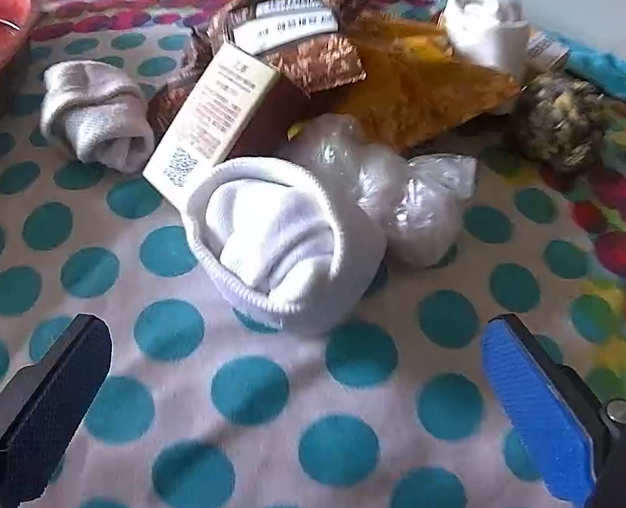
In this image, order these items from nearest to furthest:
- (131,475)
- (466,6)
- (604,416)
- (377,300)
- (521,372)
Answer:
(604,416)
(521,372)
(131,475)
(377,300)
(466,6)

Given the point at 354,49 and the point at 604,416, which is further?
the point at 354,49

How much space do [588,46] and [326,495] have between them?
0.425m

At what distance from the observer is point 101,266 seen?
0.160 meters

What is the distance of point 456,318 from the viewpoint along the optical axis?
163mm

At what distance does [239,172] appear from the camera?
0.137m

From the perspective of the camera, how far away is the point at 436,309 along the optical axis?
0.165 meters

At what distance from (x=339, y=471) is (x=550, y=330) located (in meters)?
0.101

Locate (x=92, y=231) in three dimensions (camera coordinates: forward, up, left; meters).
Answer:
(0.169, 0.007, 0.092)

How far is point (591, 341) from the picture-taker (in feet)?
0.520

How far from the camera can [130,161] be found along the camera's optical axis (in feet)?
0.595

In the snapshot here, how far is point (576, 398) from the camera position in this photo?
7.4 centimetres

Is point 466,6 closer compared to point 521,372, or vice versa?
point 521,372

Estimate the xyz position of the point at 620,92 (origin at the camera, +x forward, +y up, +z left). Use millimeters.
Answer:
(291, 126, -264)

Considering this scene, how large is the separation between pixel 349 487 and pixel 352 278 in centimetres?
6.7

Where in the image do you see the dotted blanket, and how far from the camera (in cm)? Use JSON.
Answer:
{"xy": [227, 420], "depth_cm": 13.3}

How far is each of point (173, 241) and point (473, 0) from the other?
20.3 cm

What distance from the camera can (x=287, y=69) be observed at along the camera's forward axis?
0.172m
